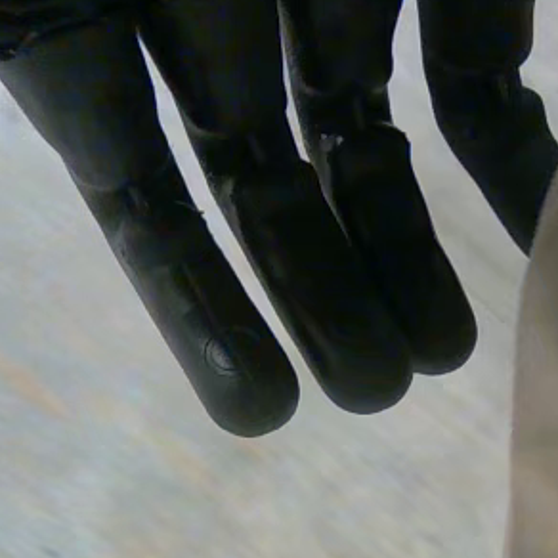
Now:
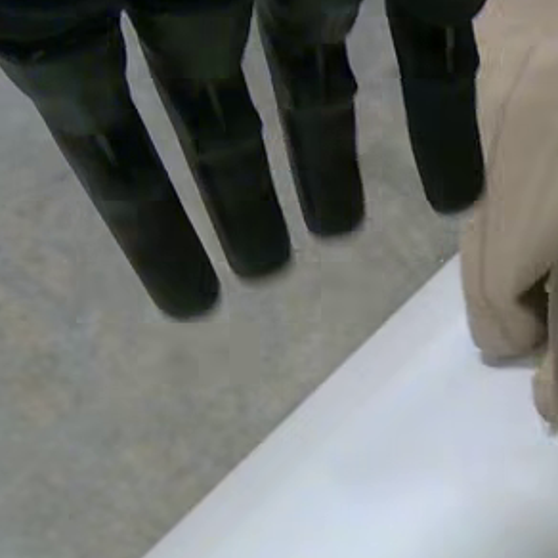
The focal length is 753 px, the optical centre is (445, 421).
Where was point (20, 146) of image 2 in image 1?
[390, 457]
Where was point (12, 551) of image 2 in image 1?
out of view
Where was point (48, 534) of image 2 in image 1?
out of view
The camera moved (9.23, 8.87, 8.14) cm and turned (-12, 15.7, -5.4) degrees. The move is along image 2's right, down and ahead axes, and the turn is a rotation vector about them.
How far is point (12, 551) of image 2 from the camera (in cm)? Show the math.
In image 1: out of view, so can't triangulate
Depth by eye ≈ 61.5 cm
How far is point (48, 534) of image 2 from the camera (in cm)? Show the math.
In image 1: out of view, so can't triangulate
Depth by eye ≈ 62.2 cm
